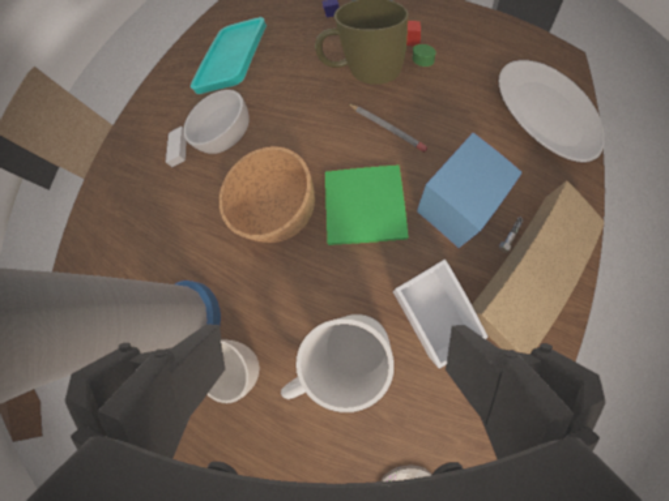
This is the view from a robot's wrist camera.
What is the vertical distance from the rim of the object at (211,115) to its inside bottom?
about 0.030 m
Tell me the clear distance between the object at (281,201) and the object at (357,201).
about 0.013 m
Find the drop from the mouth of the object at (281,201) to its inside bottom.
about 0.041 m
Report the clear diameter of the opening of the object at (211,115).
about 0.097 m
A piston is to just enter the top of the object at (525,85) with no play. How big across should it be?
about 0.190 m
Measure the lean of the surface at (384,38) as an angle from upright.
about 1°
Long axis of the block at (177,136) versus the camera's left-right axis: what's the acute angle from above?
about 77°
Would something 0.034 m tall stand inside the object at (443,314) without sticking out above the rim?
yes
